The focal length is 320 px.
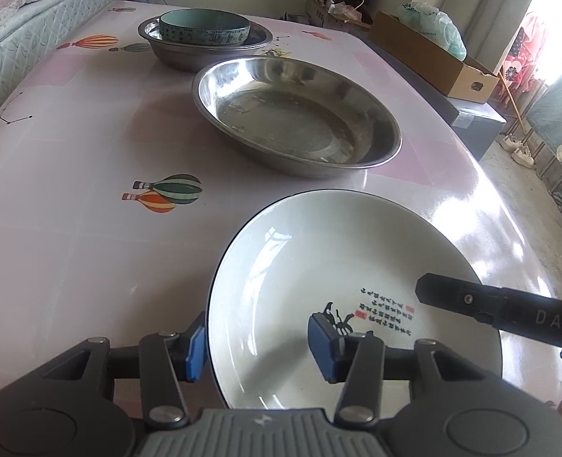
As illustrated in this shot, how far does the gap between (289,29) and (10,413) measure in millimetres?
681

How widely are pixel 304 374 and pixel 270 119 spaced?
0.237 metres

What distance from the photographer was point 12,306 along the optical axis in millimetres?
137

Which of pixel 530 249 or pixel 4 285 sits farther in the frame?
pixel 530 249

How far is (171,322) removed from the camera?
0.163m

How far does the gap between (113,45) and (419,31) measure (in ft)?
3.135

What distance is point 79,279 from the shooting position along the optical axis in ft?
0.530

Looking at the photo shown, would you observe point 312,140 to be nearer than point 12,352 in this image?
No

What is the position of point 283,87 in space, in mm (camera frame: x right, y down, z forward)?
(4, -155, 331)

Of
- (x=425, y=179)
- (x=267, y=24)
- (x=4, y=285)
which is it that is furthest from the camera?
(x=267, y=24)

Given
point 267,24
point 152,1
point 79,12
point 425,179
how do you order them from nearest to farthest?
1. point 425,179
2. point 267,24
3. point 79,12
4. point 152,1

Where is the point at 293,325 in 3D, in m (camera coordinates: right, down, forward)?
(0.007, 0.052, 0.167)

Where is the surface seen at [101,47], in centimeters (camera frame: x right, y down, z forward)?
(-25.1, -26.5, 35.6)

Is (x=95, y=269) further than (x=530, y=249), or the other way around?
(x=530, y=249)

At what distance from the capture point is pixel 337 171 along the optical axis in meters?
0.237

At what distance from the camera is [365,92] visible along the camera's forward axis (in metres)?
0.328

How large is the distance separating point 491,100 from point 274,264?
8.476ft

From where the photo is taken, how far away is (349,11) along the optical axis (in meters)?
1.367

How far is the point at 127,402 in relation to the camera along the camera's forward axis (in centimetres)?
12.6

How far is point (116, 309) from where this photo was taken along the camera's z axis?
0.158 m

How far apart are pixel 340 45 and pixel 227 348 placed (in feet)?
1.996

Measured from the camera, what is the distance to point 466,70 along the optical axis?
2.371ft

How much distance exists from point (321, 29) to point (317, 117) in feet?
1.454
